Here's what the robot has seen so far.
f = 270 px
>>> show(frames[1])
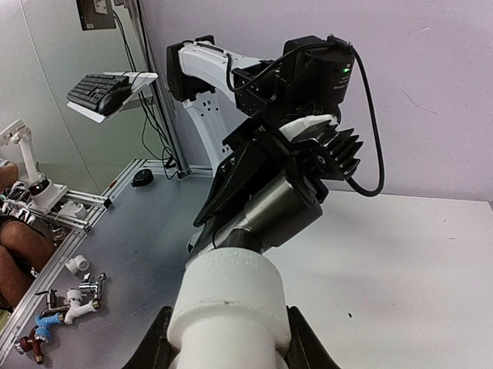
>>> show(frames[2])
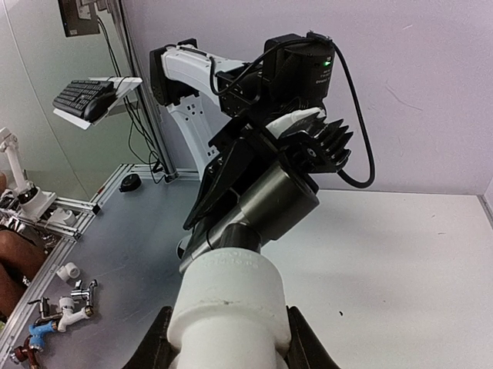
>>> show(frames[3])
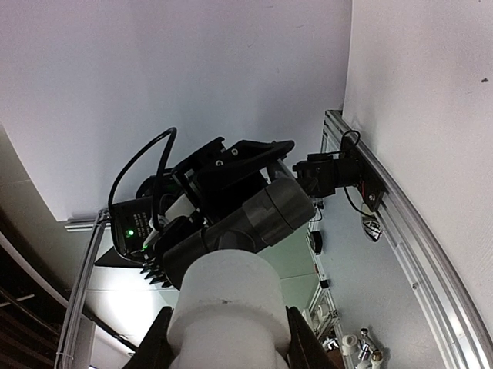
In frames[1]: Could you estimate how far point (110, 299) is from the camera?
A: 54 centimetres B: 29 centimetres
A
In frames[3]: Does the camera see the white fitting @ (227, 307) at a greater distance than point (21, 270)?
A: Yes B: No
B
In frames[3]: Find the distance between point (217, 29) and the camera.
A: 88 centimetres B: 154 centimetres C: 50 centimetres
C
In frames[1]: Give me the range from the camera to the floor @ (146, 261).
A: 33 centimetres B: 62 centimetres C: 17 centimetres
B
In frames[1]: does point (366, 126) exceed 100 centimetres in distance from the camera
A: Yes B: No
B
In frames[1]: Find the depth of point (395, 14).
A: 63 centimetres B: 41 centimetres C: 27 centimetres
B
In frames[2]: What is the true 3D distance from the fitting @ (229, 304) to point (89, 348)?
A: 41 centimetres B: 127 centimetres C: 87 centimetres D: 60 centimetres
D
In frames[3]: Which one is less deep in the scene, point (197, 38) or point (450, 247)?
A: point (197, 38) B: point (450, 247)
B
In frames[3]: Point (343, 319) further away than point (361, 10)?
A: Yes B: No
A
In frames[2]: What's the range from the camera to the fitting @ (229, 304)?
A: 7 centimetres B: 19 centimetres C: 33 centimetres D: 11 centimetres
A
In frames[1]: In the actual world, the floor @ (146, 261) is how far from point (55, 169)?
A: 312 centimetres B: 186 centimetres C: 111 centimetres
B
